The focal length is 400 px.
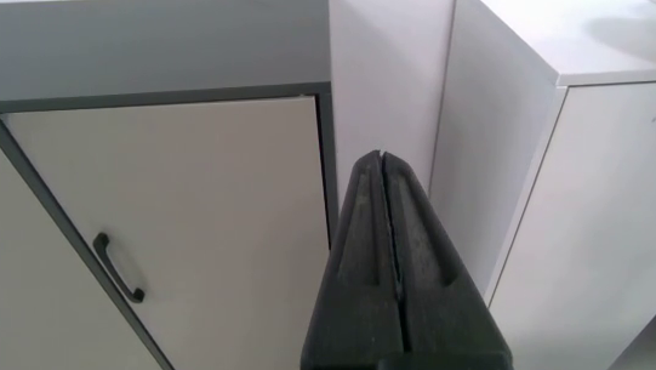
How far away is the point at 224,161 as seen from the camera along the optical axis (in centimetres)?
33.1

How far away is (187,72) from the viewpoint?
31.8 cm

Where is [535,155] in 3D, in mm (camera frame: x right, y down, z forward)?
(184, -26, 339)

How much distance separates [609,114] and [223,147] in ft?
1.038

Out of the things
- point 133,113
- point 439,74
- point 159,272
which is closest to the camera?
point 133,113

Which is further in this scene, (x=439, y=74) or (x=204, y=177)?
(x=439, y=74)

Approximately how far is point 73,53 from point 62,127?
0.099 meters

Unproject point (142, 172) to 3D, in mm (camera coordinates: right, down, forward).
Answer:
(-153, -10, 334)

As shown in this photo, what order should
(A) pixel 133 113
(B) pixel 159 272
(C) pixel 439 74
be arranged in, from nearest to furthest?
(A) pixel 133 113
(B) pixel 159 272
(C) pixel 439 74

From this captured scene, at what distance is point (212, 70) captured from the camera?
31.7 centimetres

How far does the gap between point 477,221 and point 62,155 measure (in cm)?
44.1

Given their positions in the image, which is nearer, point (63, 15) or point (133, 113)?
point (133, 113)

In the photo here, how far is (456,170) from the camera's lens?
0.563m

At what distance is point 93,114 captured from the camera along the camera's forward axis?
0.982ft

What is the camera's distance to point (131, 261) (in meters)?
0.409

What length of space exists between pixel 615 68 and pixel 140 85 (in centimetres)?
36.5

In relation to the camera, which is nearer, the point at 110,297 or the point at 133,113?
the point at 133,113

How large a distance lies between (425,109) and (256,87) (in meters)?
0.391

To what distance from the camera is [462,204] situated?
1.809 feet

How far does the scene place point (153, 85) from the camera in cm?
30.5

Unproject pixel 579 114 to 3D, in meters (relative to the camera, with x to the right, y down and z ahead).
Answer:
(0.205, -0.057, 0.309)

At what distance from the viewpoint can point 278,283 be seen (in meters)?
0.447

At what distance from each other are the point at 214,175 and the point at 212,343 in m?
0.299
